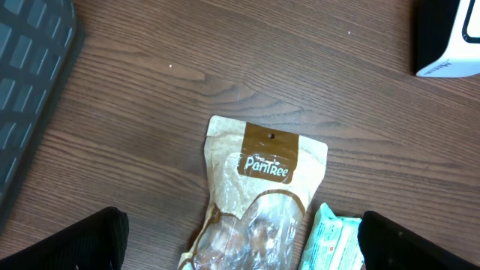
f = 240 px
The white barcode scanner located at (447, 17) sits 34.6 cm from the gripper's fingertips.
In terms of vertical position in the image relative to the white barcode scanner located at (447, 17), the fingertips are further down.
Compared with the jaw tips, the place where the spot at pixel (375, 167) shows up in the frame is higher.
